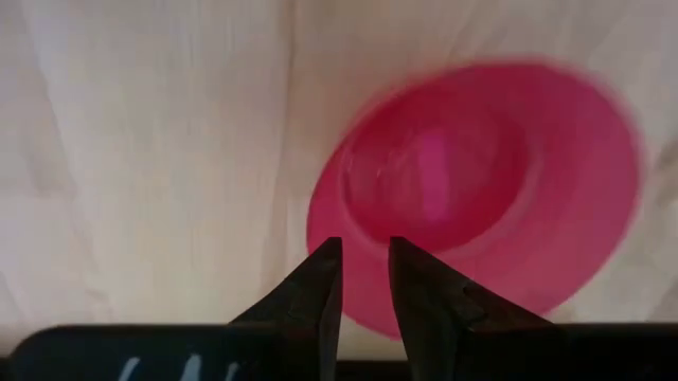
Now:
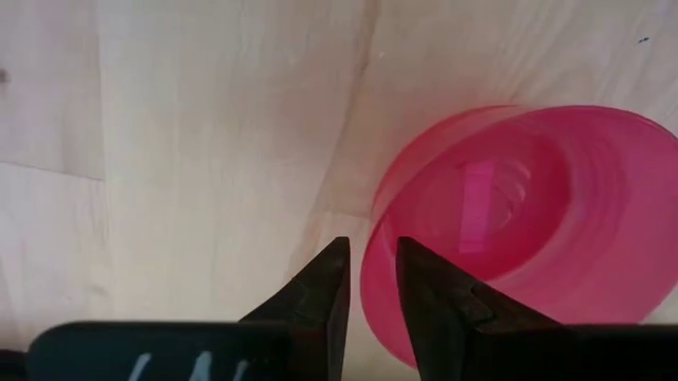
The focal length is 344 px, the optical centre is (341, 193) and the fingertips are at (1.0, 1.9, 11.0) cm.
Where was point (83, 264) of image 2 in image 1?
[75, 271]
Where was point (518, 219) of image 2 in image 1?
[474, 191]
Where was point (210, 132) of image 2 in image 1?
[160, 133]
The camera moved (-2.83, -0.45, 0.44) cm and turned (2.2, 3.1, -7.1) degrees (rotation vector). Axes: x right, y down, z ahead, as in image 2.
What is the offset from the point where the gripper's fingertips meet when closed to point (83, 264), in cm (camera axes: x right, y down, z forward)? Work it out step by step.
Same point in image 1: (75, 271)
Lens distortion: small
Corrected for the turn = (75, 271) rotated by (-2.2, -3.1, 7.1) degrees = (33, 252)
Shift in x = 33 - 83 = -50 px
Pixels from centre = 33 - 341 = -308 px
Depth = (focal length × move right - pixels from centre × move ahead) / shift = (344 × (-2.83) - (-308) × 0.44) / (-50) = (-973.52 - (-135.52)) / (-50) = -838 / (-50) = 16.8 cm
Right of the camera ≈ -12.8 cm
Down from the camera ≈ 3.5 cm
Offset = (right, down, depth) - fingertips = (-12.8, 3.5, 16.8) - (1.0, 1.9, 11.0) = (-13.8, 1.6, 5.8) cm
If I closed now, would that point be between the fingertips? no
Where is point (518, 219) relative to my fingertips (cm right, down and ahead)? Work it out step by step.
Same point in image 1: (474, 191)
Lens distortion: small
Corrected for the turn = (474, 191) rotated by (-2.2, -3.1, 7.1) degrees = (452, 219)
Shift in x = 452 - 518 = -66 px
Pixels from centre = 452 - 341 = 111 px
Depth = (focal length × move right - pixels from centre × move ahead) / shift = (344 × (-2.83) - 111 × 0.44) / (-66) = (-973.52 - 48.84) / (-66) = -1022.36 / (-66) = 15.5 cm
Right of the camera = (x - centre x) × depth / focal length = (518 - 341) × 15.5 / 344 = 8.0 cm
Down from the camera = (y - centre y) × depth / focal length = (219 - 193) × 15.5 / 344 = 1.2 cm
Offset = (right, down, depth) - fingertips = (8.0, 1.2, 15.5) - (1.0, 1.9, 11.0) = (7.0, -0.7, 4.5) cm
If I closed now, would that point be between the fingertips? no
